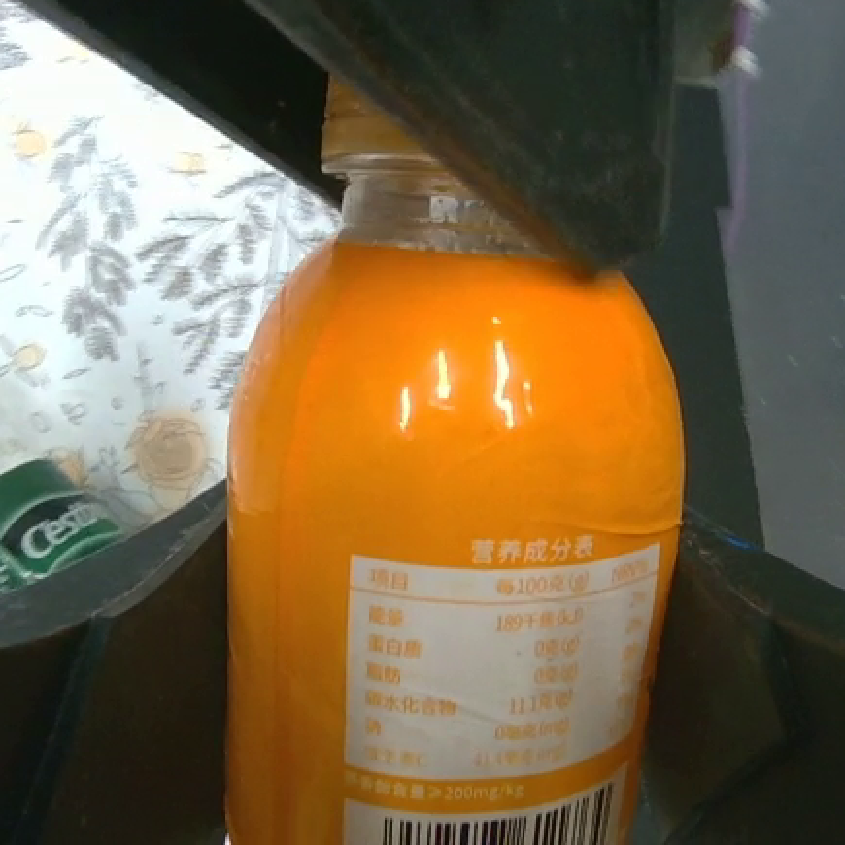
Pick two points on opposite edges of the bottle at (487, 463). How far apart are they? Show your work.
True size ≈ 5.6 cm
Opposite edges: (230, 462), (682, 465)
Apparent size = sqrt((682 - 230)^2 + (465 - 462)^2) = 452 px
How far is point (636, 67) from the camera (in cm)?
7.4
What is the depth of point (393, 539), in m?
0.079
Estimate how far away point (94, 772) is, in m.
0.069
